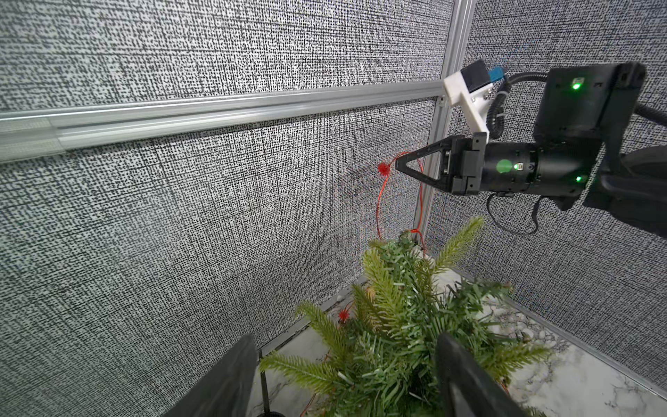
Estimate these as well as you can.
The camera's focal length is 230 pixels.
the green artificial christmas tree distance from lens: 200 mm
